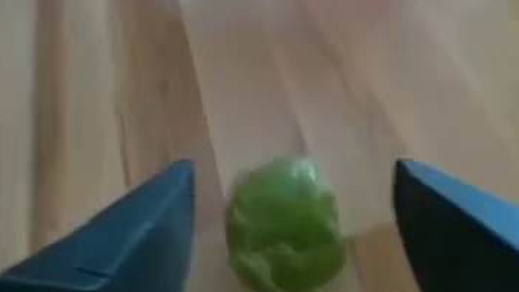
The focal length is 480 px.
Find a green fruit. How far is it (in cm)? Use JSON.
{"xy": [282, 228], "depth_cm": 16.3}
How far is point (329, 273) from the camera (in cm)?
16.7
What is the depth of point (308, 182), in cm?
17.3
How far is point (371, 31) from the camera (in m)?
0.268
